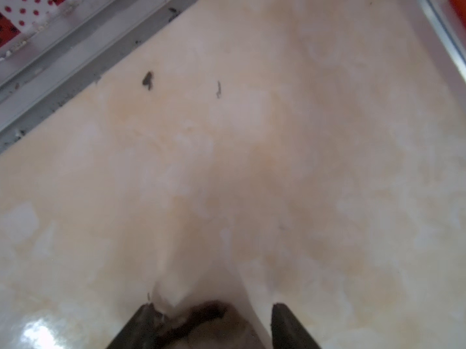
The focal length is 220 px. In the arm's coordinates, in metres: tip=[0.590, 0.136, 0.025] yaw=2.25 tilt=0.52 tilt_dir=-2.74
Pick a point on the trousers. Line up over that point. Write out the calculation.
Trousers: pixel (193, 320)
Going straight down, the gripper lands at: (209, 308)
Offset right in the picture ≈ -0.007 m
Offset up in the picture ≈ -0.005 m
Picture right, in the arm's axes = (cos(yaw), sin(yaw)) = (cos(2.25), sin(2.25)) = (-0.628, 0.778)
Picture up, in the arm's axes = (-sin(yaw), cos(yaw)) = (-0.778, -0.628)
Move = offset right · picture right + offset up · picture up = -0.007 · (-0.628, 0.778) + (-0.005) · (-0.778, -0.628) = (0.008, -0.002) m
Goal = tip + move = (0.590, 0.136) + (0.008, -0.002) = (0.598, 0.134) m
Length of the move = √(0.008² + (-0.002)²) = 0.008 m
Lined up already (within 0.02 m)? 0.008 < 0.02, so yes
